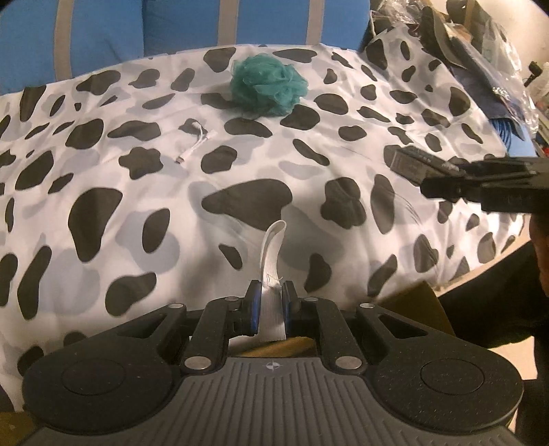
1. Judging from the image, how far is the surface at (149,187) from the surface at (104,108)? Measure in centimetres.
around 23.5 centimetres
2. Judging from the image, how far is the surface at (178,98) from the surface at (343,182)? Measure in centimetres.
around 32.1 centimetres
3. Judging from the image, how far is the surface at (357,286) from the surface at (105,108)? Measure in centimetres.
around 49.6 centimetres
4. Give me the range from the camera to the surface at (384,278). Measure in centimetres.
around 30.7 centimetres
